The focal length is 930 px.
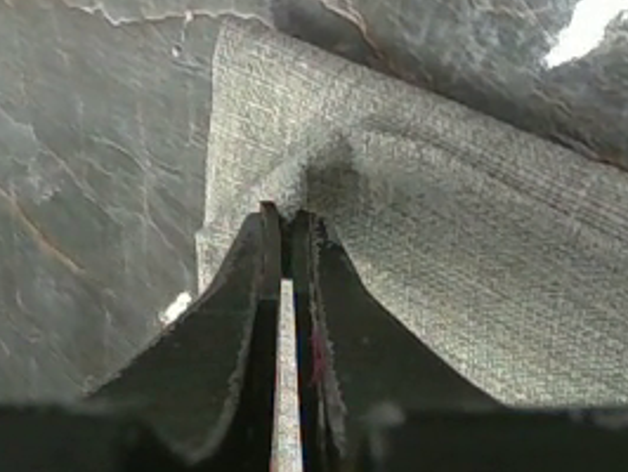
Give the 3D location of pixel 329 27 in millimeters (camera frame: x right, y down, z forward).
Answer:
(3, -37, 158)

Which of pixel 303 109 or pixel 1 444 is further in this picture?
pixel 303 109

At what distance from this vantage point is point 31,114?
231 mm

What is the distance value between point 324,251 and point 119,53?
0.307ft

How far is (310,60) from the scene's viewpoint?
157 millimetres

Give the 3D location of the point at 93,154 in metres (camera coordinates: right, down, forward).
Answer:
(-0.053, -0.020, 0.220)

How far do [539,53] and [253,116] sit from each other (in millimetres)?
56

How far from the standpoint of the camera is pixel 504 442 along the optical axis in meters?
0.035

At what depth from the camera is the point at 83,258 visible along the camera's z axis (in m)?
0.241

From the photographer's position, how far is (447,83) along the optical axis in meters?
0.147

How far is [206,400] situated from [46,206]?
6.92 inches

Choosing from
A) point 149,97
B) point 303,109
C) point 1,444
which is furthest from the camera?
point 149,97

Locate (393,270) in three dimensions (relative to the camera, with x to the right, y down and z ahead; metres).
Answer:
(0.013, 0.005, 0.160)

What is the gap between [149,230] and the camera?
217 millimetres

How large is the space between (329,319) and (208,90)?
3.72 inches

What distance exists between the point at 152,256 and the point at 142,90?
0.138 feet

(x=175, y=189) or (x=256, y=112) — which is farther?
(x=175, y=189)

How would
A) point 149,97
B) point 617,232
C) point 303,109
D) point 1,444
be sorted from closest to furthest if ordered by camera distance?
point 1,444 < point 617,232 < point 303,109 < point 149,97

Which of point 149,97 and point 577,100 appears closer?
point 577,100

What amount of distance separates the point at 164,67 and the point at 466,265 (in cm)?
8.0

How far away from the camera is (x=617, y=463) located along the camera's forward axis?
35 mm

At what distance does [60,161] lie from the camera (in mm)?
231

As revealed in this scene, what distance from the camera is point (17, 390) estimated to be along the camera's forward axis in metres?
0.298
